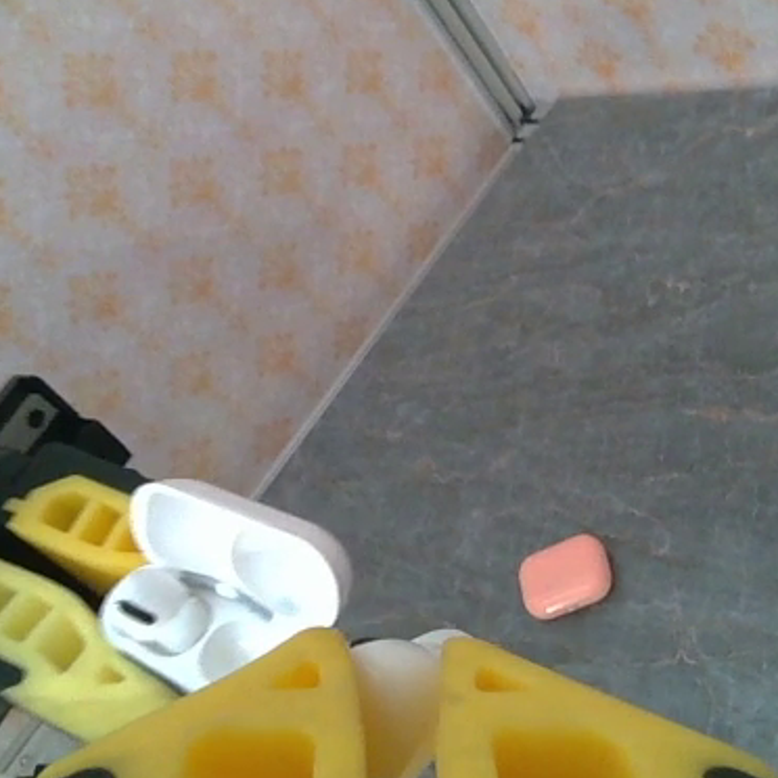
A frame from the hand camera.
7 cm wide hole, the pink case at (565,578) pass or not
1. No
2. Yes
2

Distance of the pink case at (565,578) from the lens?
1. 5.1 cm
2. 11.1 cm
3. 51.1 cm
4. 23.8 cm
3

